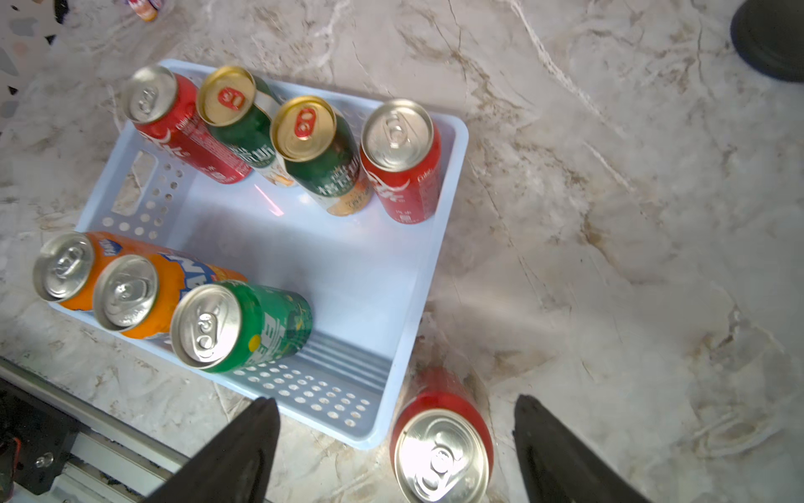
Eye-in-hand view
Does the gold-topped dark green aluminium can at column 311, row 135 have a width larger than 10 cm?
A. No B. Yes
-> A
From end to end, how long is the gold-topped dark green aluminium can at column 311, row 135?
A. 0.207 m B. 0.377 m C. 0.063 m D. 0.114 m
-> D
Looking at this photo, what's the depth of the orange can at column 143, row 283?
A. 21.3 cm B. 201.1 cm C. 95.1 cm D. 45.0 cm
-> A
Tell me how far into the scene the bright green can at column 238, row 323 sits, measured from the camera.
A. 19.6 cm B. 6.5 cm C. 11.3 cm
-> A
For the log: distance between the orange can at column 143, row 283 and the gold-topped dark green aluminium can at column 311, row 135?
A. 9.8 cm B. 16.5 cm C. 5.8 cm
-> B
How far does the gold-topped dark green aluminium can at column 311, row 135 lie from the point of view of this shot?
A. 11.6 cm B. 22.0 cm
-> B
